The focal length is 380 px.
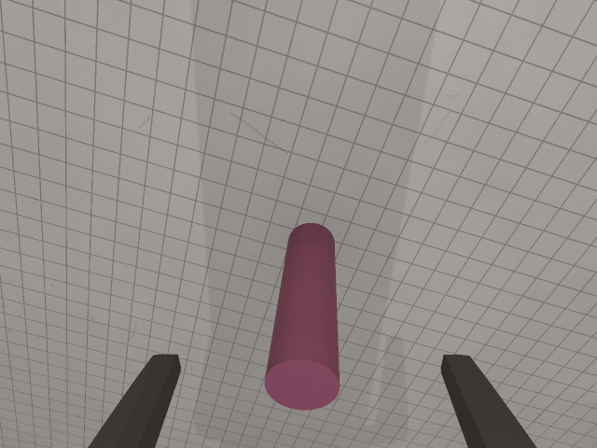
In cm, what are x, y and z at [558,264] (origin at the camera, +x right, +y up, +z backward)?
(11.6, -1.8, -17.1)

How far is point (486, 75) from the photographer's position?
13.5 centimetres

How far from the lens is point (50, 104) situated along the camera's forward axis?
0.150 metres

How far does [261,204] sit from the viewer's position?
166 millimetres

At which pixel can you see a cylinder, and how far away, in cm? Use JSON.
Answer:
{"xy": [306, 324], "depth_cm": 11.3}

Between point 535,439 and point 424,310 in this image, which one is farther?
point 535,439

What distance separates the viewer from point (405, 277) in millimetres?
179

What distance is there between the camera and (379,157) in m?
0.152

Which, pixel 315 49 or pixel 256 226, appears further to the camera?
pixel 256 226

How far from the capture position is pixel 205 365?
217mm

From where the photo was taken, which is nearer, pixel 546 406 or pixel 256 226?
pixel 256 226

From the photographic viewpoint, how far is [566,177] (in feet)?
0.496

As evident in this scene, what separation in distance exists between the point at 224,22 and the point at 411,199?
0.098 m

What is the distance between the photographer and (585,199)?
0.155m

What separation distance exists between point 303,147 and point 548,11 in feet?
0.303

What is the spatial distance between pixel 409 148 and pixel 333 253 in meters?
0.052

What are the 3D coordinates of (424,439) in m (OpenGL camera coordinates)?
(0.078, -0.133, -0.237)

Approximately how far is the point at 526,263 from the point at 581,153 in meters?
0.052
